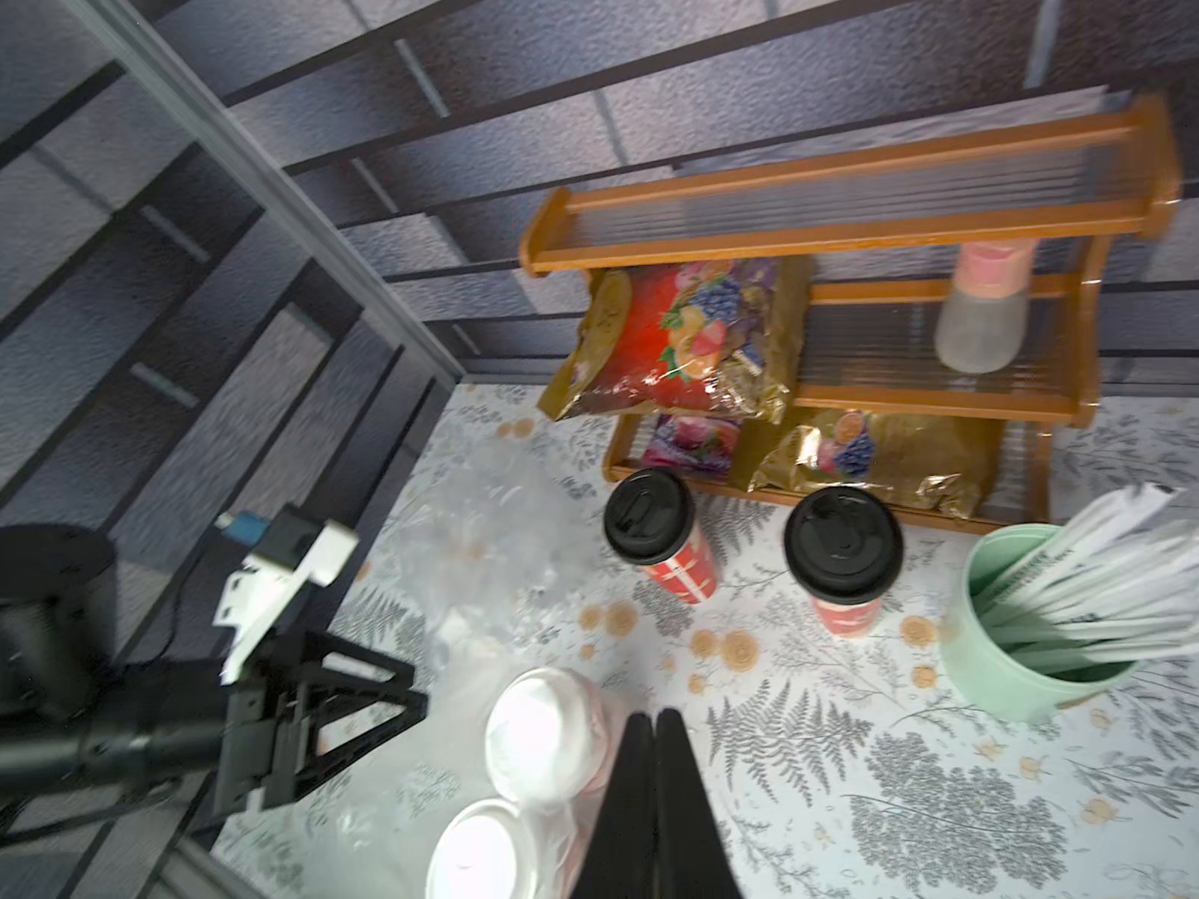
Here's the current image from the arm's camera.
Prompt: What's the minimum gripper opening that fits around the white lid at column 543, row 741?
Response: Approximately 93 millimetres.

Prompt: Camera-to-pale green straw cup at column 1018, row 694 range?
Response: Approximately 370 millimetres.

